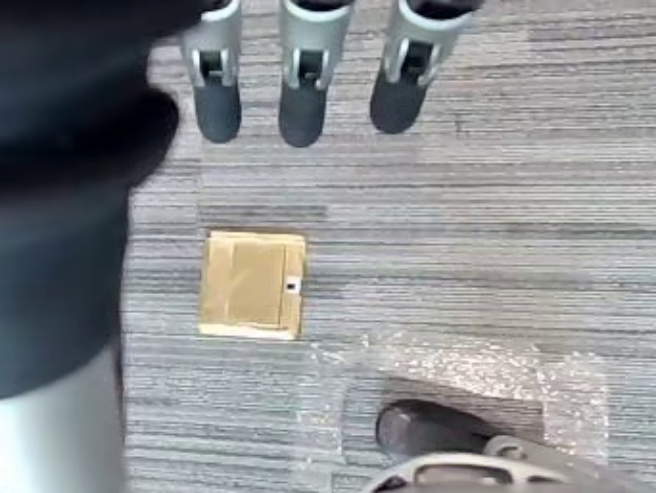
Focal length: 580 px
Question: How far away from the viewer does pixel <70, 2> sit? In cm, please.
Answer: About 4.3 centimetres

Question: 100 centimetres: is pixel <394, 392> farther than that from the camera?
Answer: No

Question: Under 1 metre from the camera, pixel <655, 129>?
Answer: Yes

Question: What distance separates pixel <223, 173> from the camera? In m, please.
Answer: About 0.649 metres

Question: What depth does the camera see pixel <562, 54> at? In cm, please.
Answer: About 62.1 centimetres

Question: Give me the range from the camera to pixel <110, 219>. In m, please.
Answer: About 0.059 metres

